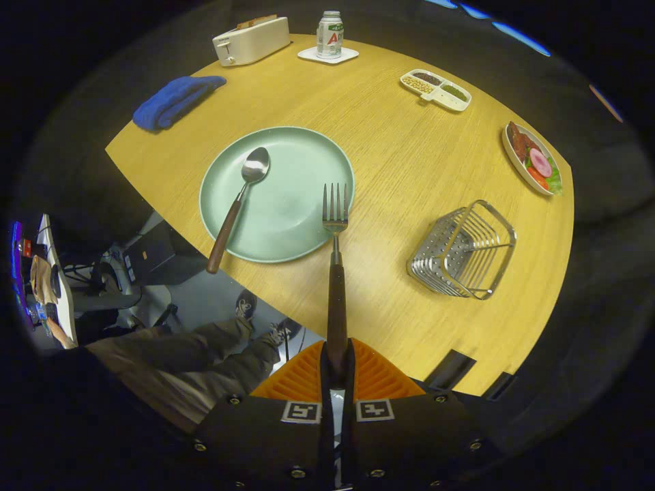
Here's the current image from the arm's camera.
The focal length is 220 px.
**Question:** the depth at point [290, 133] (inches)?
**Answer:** 11.4 in

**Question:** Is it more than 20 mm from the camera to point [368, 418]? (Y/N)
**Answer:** Y

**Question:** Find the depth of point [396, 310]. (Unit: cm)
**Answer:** 27.1 cm

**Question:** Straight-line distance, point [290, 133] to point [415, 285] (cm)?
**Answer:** 30.4 cm

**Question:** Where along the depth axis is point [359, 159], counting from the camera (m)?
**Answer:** 0.306 m

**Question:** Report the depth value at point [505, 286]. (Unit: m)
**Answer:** 0.269 m

